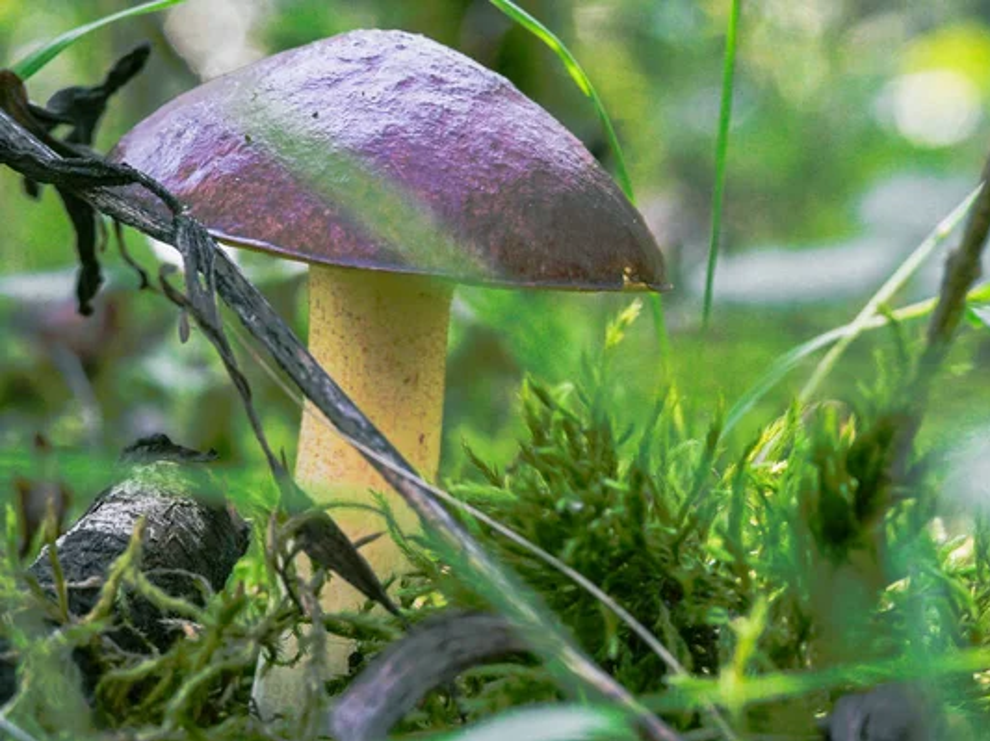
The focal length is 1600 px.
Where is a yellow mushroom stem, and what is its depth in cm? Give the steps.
Position in the image: (394, 400)
Edge pixels: (298, 708), (398, 273)
Apparent size = √((398 − 298)² + (708 − 273)²) = 446 px
Physical size ≈ 6.7 cm
Distance = focal length × physical size / apparent size = 1600 × 6.7 / 446 = 24.0 cm
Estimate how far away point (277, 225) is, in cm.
20.8
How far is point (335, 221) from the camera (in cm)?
20.7
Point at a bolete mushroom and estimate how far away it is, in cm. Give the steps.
Position in the image: (392, 221)
Edge pixels: (225, 77), (660, 288)
Apparent size = √((660 − 225)² + (288 − 77)²) = 483 px
Physical size ≈ 6.6 cm
Distance = focal length × physical size / apparent size = 1600 × 6.6 / 483 = 21.9 cm
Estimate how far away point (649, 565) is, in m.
0.211
